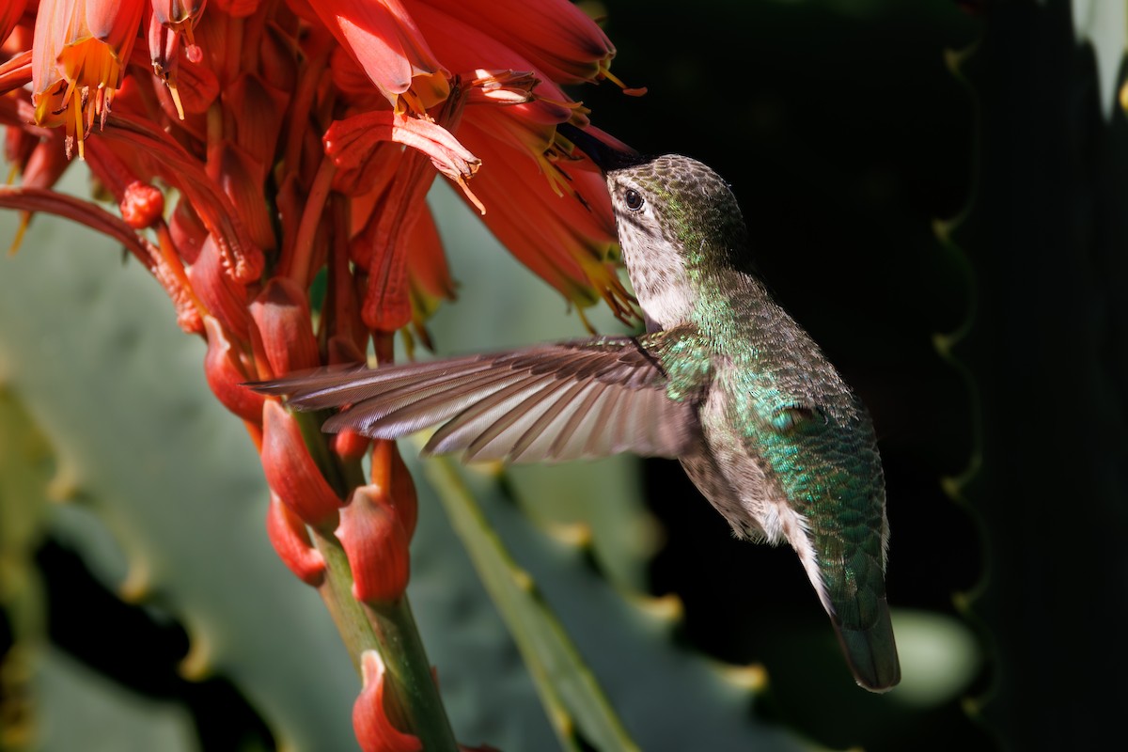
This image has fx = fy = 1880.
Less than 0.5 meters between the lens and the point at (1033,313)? Yep
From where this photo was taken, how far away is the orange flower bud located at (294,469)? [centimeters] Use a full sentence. The range from the camera to the orange flower bud located at (294,469) is 15.9 centimeters.
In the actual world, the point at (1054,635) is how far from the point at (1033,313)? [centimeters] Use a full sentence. From the point at (1054,635) to the point at (1033,313) it is 3.8 centimeters.
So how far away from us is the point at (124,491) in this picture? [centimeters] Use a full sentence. The point at (124,491) lies at roughly 21.8 centimeters from the camera.
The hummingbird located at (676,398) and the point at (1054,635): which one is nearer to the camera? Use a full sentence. Comparing the hummingbird located at (676,398) and the point at (1054,635), the smaller distance from the camera belongs to the hummingbird located at (676,398).
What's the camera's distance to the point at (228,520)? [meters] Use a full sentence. From where the picture was taken, the point at (228,520) is about 0.221 meters away.
